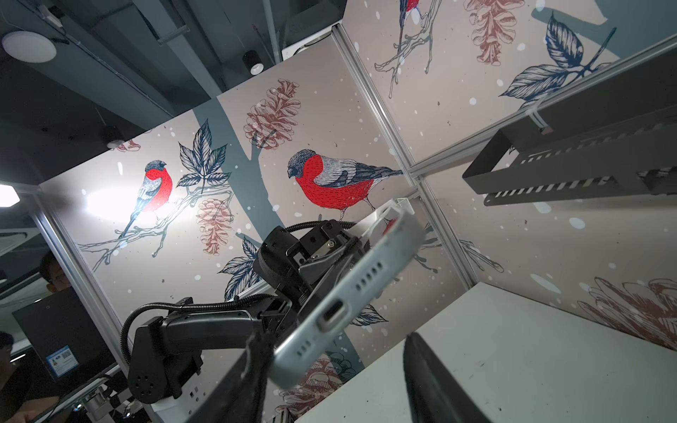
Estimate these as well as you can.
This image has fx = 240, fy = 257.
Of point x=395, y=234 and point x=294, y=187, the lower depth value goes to point x=395, y=234.
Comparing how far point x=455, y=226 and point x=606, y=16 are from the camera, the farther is point x=455, y=226.
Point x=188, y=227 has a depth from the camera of 74.6 centimeters.
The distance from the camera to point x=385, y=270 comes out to 7.3 centimeters.
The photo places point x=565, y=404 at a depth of 38.7 centimeters.
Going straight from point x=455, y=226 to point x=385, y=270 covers 81.4 centimeters.
